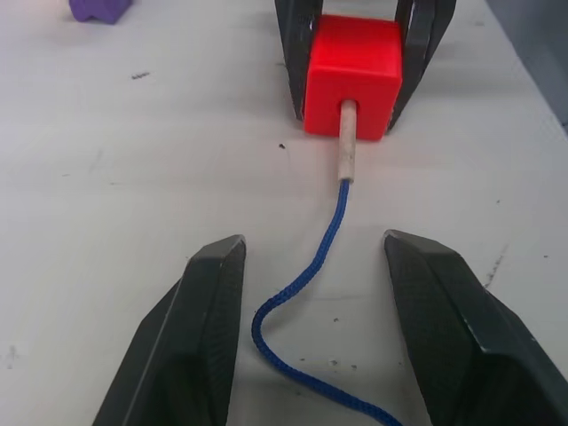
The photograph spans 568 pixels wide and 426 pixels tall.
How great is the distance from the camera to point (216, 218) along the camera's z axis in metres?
0.110

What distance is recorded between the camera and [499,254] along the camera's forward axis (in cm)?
10.1

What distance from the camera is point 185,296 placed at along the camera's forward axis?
0.217ft

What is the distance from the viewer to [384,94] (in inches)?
4.32

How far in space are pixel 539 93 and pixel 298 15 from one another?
0.336 feet

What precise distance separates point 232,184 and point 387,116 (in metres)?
0.056

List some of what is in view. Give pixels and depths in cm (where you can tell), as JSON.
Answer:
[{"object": "bright red block", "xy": [352, 74], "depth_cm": 10.7}, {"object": "dark-blue lace", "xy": [305, 280]}, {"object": "table", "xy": [106, 178], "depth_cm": 12.2}]

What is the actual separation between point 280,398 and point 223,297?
3.1 centimetres

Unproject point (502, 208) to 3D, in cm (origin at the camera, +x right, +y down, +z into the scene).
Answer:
(6.9, -0.1, 11.0)

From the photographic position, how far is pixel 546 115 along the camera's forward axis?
0.434 feet

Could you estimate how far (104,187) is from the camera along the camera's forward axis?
0.392ft

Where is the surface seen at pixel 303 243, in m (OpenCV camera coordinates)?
(0.006, 0.010, 0.104)

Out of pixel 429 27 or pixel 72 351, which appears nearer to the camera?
pixel 72 351

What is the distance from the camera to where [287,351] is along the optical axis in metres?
0.088

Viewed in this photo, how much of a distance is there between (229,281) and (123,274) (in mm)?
43

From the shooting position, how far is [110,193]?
0.388 ft

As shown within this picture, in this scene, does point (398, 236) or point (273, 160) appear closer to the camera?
point (398, 236)

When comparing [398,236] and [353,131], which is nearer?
[398,236]
